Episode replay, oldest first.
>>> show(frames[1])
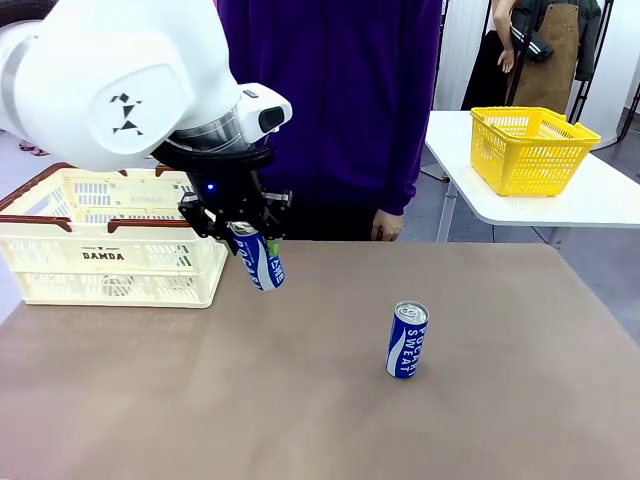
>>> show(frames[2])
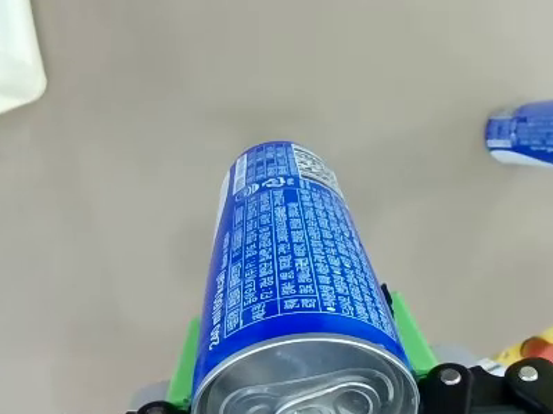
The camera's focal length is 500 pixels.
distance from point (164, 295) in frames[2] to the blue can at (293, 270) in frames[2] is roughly 11.9 in
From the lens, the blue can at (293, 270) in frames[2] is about 4.8 in away.
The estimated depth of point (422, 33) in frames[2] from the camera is 15.8 in.
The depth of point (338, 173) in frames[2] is 16.0 in.
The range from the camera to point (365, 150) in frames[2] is 16.0 in.
